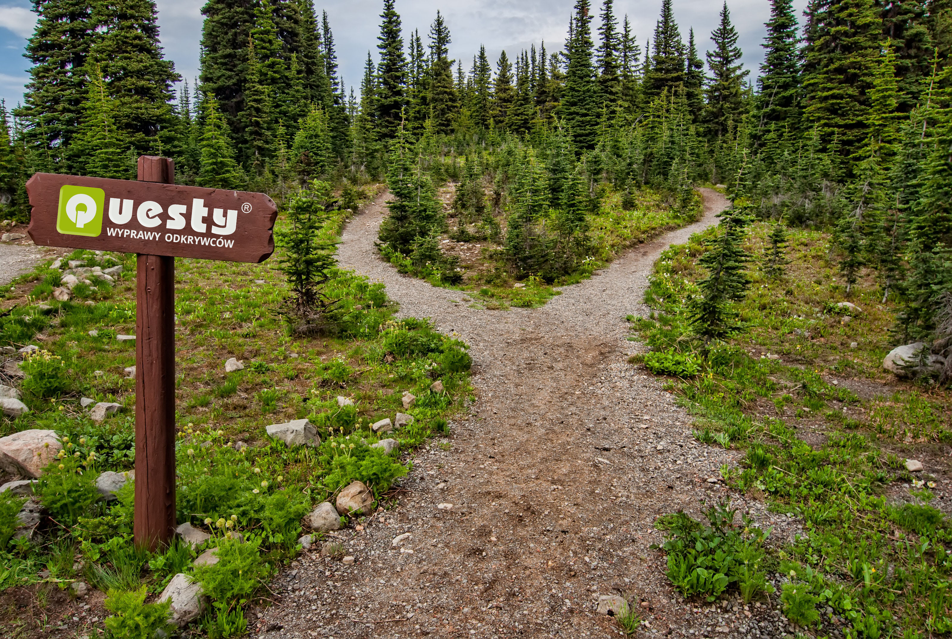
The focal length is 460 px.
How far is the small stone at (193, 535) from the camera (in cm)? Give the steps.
Opposite edges: (177, 527), (203, 542)
Real size ≈ 30.2 cm
Apparent size = sqrt((203 - 177)^2 + (542 - 527)^2) = 30 px
Depth = focal length * real size / apparent size = 460 * 30.2 / 30 = 463.1 cm
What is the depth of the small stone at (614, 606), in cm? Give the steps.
Opposite edges: (597, 605), (628, 605)
Real size ≈ 27.6 cm
Apparent size = 628 - 597 = 31 px
Depth = focal length * real size / apparent size = 460 * 27.6 / 31 = 409.5 cm
